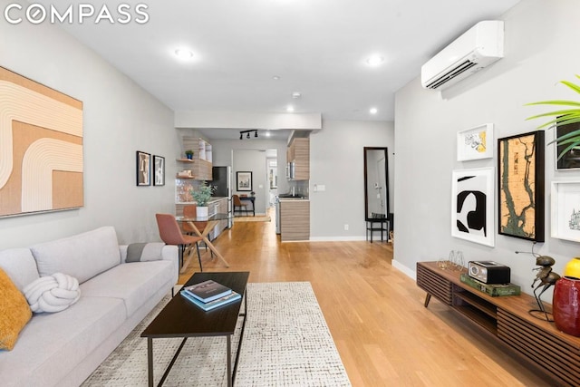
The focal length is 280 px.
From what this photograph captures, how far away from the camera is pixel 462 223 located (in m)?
2.69

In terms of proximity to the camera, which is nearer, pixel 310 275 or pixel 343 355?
pixel 343 355

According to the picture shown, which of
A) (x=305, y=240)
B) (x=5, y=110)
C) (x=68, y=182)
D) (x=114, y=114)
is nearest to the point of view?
(x=5, y=110)

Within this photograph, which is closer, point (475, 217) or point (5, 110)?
point (5, 110)

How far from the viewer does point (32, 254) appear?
6.48 feet

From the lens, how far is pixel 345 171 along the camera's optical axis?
606cm

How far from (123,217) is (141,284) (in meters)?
1.57

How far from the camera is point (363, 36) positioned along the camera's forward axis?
2.61m

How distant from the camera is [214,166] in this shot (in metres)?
8.55

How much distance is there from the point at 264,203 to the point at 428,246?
7.88 m

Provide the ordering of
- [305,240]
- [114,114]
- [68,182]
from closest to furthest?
1. [68,182]
2. [114,114]
3. [305,240]

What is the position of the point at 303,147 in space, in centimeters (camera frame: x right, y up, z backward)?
(28, 99, -602)

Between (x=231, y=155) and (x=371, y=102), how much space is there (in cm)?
511

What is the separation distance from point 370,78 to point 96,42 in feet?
10.0

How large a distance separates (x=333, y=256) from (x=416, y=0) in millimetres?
3671

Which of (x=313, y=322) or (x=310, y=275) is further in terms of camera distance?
(x=310, y=275)

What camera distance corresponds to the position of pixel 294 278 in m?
3.66

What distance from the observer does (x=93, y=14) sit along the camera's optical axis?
2289mm

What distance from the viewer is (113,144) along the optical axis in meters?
3.27

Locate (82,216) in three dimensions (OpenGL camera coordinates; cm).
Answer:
(-203, -22, -273)

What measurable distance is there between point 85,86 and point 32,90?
73 centimetres

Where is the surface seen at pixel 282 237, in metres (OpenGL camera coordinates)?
(-0.16, -0.93, -5.99)

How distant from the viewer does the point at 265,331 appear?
235 cm
